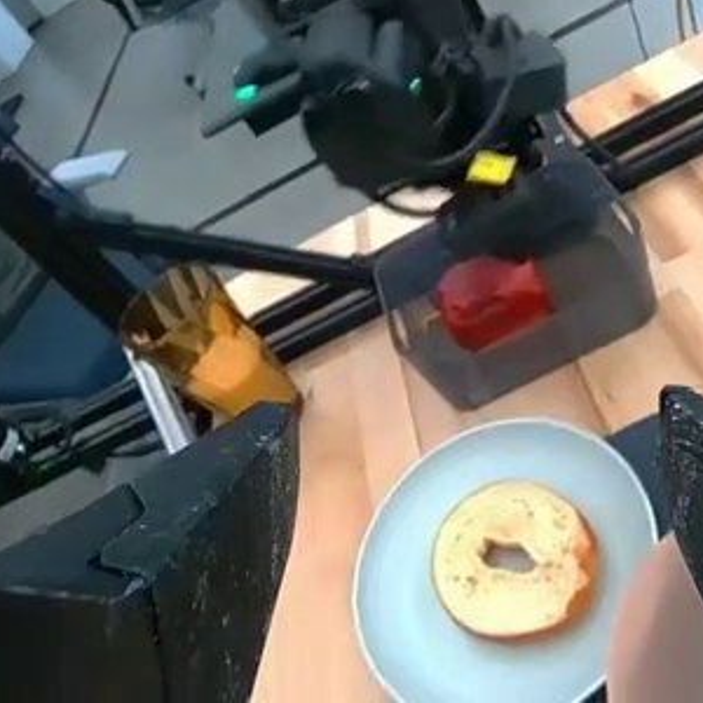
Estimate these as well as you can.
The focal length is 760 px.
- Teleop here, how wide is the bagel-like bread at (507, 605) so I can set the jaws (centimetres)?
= 9.9
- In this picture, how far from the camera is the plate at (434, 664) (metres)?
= 0.445
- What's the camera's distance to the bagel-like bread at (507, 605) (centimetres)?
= 43.5
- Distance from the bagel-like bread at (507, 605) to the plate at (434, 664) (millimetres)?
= 57
